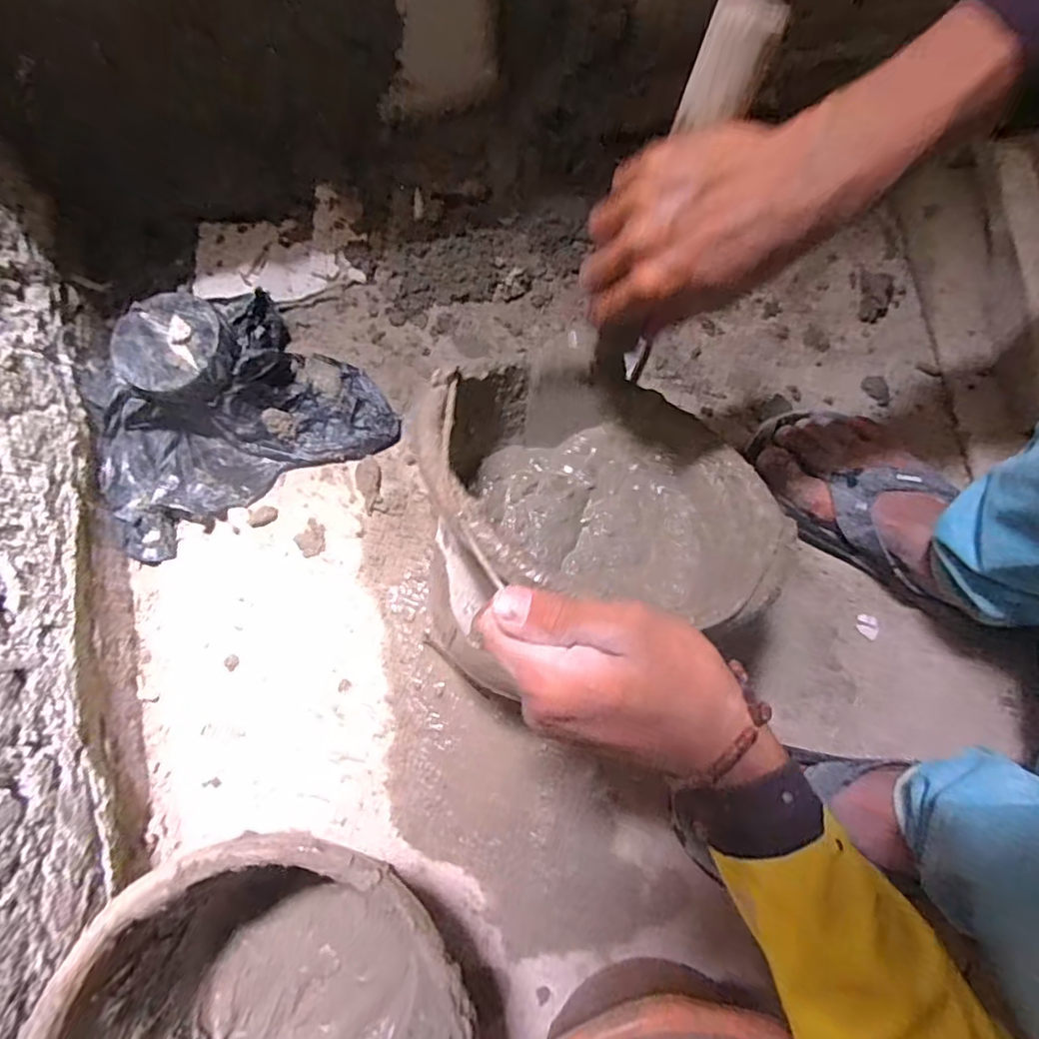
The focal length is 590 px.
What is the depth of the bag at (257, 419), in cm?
51.9
